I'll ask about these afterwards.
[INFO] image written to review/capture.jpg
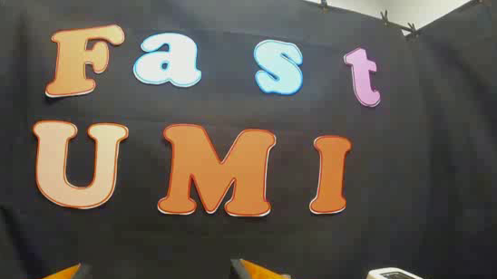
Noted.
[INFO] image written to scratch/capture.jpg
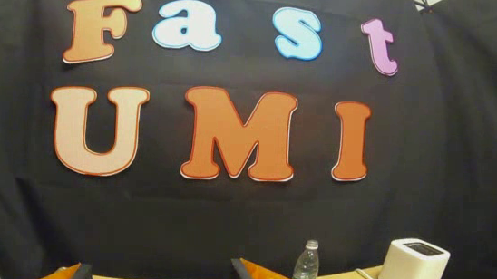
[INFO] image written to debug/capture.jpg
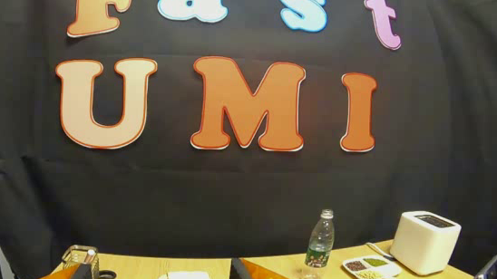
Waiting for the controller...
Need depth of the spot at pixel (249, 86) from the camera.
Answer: about 90.0 cm
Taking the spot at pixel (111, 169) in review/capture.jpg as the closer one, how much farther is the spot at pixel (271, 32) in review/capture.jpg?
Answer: about 27.5 cm
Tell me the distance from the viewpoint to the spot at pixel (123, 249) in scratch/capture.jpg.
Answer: about 77.6 cm
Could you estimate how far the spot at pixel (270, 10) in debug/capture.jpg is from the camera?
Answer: about 93.9 cm
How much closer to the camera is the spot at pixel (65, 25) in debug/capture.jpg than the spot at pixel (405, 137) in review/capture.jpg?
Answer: 40.9 cm
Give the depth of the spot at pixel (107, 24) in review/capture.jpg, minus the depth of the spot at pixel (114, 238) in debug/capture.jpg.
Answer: 12.3 cm
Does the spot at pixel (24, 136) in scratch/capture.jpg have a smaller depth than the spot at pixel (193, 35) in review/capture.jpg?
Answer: yep
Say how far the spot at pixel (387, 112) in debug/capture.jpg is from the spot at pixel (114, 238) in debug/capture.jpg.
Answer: about 109.9 cm
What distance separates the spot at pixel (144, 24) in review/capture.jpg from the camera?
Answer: about 94.4 cm
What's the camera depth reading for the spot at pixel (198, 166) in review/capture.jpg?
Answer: about 88.1 cm
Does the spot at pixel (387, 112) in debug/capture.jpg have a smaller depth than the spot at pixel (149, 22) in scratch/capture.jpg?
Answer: nope
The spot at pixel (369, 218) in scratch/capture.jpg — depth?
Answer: about 100.0 cm
